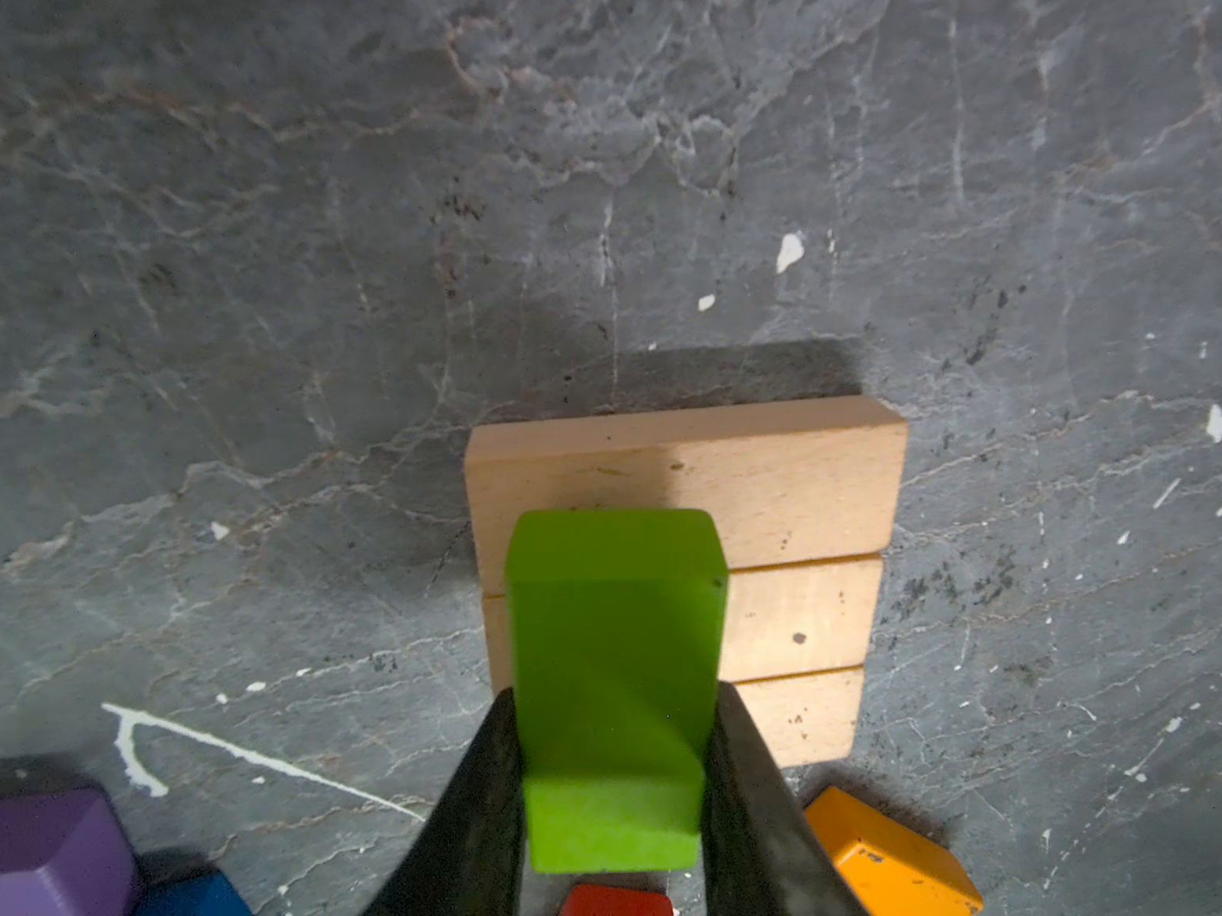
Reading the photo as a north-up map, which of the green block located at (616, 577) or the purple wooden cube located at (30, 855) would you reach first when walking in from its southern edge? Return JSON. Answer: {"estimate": "the purple wooden cube"}
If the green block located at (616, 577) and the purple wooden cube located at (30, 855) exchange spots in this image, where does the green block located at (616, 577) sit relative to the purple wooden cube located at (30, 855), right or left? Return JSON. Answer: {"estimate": "left"}
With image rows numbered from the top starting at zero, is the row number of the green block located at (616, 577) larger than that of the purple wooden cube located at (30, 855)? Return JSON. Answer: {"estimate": "no"}
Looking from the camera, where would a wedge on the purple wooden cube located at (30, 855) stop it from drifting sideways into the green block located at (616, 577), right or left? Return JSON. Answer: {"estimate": "right"}
